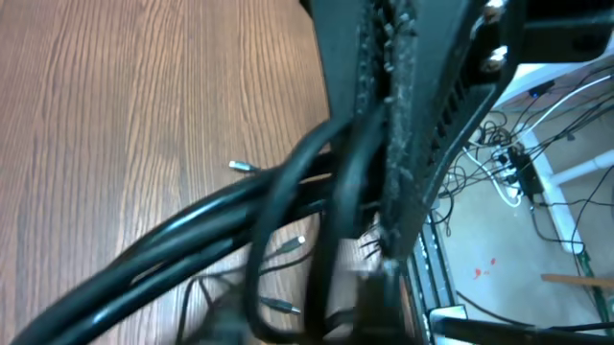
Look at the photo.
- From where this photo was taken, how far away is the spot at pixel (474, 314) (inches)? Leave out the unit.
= 47.2
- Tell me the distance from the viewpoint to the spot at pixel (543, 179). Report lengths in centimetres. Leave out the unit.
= 141.7
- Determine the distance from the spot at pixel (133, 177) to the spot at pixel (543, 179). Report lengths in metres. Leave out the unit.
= 1.651
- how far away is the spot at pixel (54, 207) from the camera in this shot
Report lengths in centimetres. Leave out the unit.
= 39.7
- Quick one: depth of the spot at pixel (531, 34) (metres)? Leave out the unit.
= 0.093
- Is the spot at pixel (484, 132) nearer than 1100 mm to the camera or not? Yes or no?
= no
